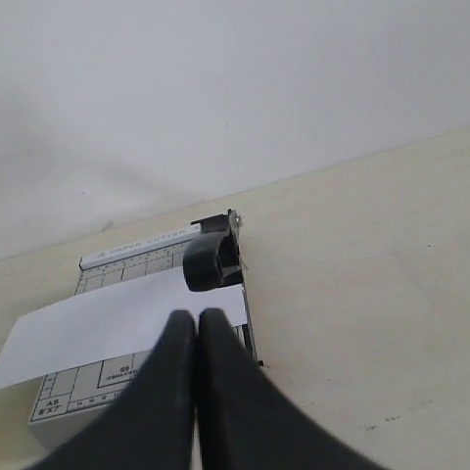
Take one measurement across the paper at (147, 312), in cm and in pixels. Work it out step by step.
True size: about 25.0 cm
Edge pixels: (0, 352), (241, 287)
Apparent size = sqrt((241 - 0)^2 + (352 - 287)^2) = 250 px
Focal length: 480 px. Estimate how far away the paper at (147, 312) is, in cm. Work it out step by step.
Distance = focal length * true size / apparent size = 480 * 25.0 / 250 = 48.0 cm
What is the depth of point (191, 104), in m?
0.62
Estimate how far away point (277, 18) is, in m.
0.57
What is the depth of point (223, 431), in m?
0.07
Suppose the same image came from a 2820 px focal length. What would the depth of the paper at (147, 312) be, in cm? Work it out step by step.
Distance = focal length * true size / apparent size = 2820 * 25.0 / 250 = 282.0 cm
